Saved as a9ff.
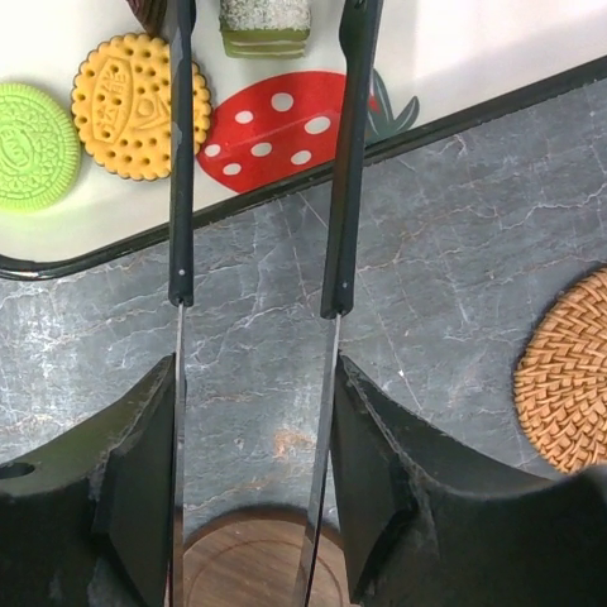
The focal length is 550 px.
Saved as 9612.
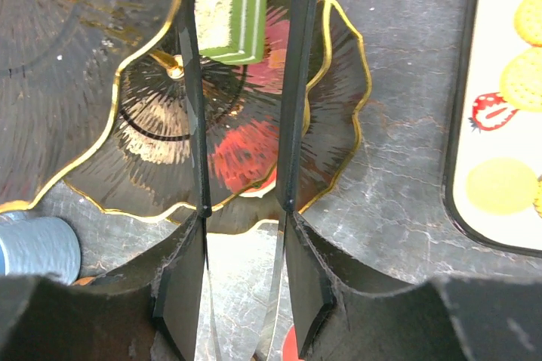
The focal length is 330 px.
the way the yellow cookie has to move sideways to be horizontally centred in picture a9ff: right.
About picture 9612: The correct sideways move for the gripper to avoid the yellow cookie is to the left.
